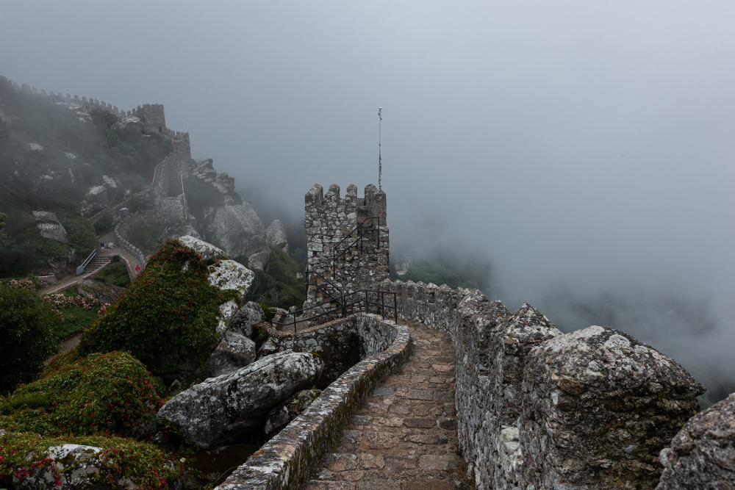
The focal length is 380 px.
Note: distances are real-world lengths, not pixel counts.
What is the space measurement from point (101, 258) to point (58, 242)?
3.05 m

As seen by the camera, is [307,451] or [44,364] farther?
[44,364]

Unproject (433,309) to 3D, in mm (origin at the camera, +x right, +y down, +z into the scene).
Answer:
(1722, 1693, 9891)

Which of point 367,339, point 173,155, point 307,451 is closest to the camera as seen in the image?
point 307,451

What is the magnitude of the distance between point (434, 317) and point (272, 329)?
16.7 feet

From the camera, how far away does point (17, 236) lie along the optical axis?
27844 mm

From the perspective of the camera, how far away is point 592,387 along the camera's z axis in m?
1.46

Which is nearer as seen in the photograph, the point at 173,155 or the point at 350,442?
the point at 350,442

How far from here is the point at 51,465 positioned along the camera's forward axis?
4.37 metres

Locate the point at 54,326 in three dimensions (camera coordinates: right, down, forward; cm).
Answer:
(-1039, 270, 1252)

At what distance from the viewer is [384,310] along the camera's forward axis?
11.0 meters

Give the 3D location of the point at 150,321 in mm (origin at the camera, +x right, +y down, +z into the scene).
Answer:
(-5385, 1895, 9367)

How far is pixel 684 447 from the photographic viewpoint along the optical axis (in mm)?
1042

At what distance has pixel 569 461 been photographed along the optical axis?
1512 millimetres

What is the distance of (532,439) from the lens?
175cm

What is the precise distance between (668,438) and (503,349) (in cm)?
88

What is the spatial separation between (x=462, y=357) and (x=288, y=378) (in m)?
3.10

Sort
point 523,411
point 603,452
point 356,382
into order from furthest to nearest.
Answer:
point 356,382 → point 523,411 → point 603,452

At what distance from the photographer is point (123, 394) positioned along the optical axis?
6.88 meters

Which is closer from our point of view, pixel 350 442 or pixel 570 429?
pixel 570 429

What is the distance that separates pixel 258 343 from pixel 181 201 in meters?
41.7

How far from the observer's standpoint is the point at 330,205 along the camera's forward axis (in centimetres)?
1352

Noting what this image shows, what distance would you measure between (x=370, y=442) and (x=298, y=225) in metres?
64.4
